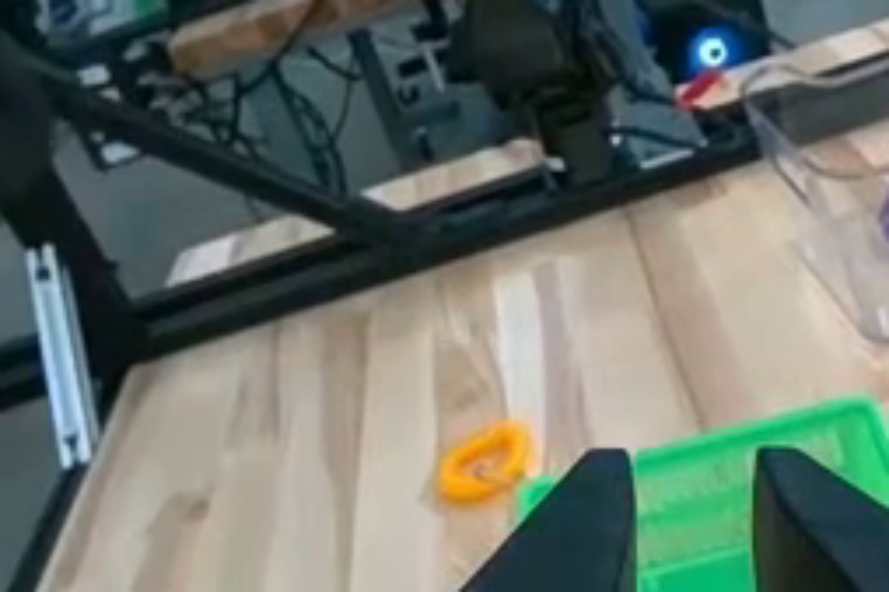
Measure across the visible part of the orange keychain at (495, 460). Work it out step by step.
Real size ≈ 5.2 cm
Edge pixels: (439, 488), (530, 443)
Apparent size = √((530 − 439)² + (488 − 443)²) = 102 px
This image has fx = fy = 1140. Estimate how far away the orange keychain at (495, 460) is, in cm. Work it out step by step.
Depth = focal length × real size ÷ apparent size = 1140 × 5.2 ÷ 102 = 58.1 cm
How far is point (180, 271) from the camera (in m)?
0.94
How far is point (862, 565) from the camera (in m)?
0.08
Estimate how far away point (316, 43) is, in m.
1.75
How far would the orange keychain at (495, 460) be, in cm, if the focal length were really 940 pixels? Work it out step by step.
Depth = focal length × real size ÷ apparent size = 940 × 5.2 ÷ 102 = 47.9 cm
